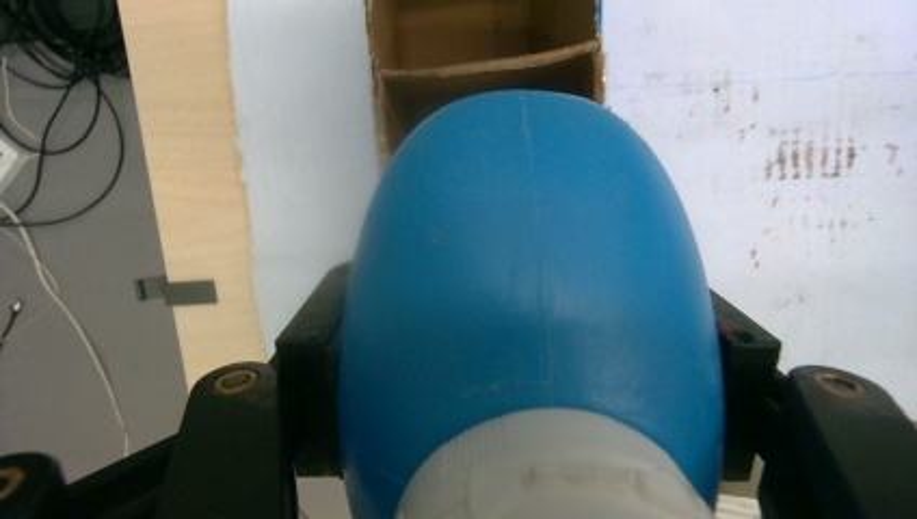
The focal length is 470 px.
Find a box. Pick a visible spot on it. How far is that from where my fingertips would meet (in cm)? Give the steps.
Where the fingertips would meet: pixel (498, 291), depth: about 11.4 cm
Box: pixel (457, 48), depth: about 36.0 cm
Ahead = object depth - fingertip depth = 36.0 - 11.4 = 24.6 cm
Right of the fingertips: about -1.0 cm
Down from the fingertips: about -17.0 cm
Straight-line distance = sqrt(ahead^2 + right^2 + down^2) = sqrt(24.6^2 + (-1.0)^2 + (-17.0)^2) = 29.9 cm
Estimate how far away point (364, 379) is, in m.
0.071
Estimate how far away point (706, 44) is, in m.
0.361
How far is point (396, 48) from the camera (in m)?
0.324
